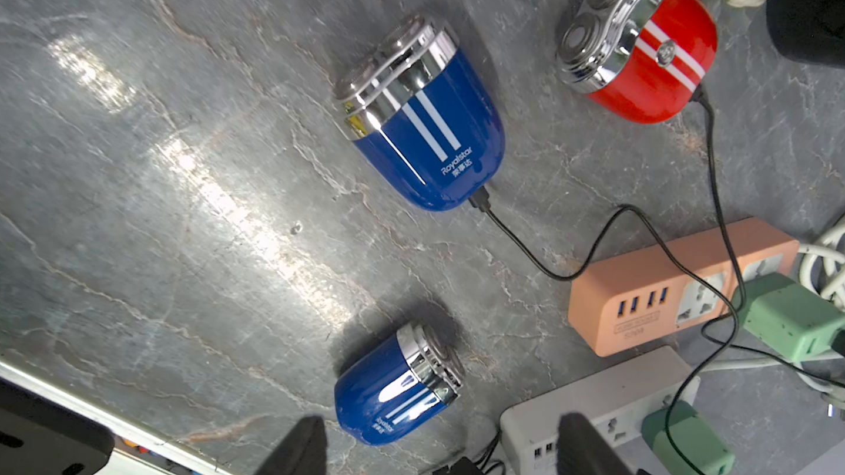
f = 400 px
What's the fingertip-to-target distance if the target is the green charger? Tell me briefly.
Close to 26.3 centimeters.
What distance along the pointing axis separates the jaws from the red shaver at (641, 43)? Tell me briefly.
Looks like 11.3 centimeters.
Which direction, up or down in its own view, must the hand go to point right at the red shaver at (641, 43)? Tell me briefly.
Direction: up.
Tell me the gap between the fingertips and the blue shaver at (424, 117). Tell me briefly.
About 10.0 centimeters from the blue shaver at (424, 117).
Going 7 centimeters along the direction the fingers point: short of the pink power strip still? Write 1 for yes and 0 for no.
1
How far must the arm move sideways so the gripper is aligned with the red shaver at (641, 43)? Tell me briefly.
For the red shaver at (641, 43): 8.6 centimeters to the right.
